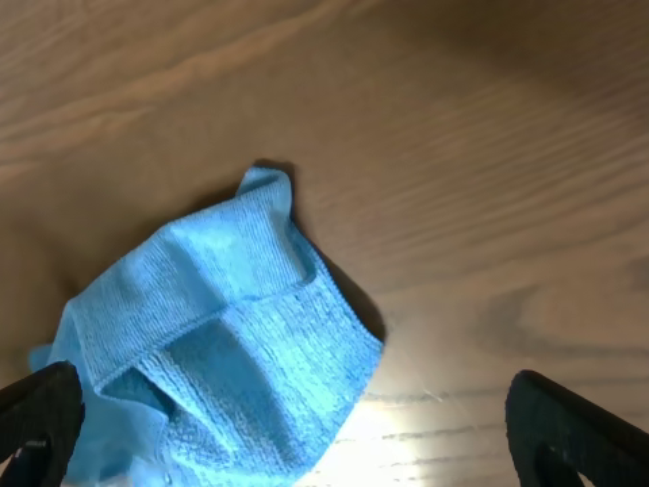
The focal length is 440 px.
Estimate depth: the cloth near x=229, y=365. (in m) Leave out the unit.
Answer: 0.267
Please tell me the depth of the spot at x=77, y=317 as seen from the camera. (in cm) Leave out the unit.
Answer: 25.2
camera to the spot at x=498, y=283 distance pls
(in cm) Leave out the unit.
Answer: 25.0
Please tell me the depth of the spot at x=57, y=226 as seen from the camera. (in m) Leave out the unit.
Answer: 0.314
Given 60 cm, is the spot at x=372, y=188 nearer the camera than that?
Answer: Yes.
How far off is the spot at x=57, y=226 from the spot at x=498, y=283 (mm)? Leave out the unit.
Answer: 305
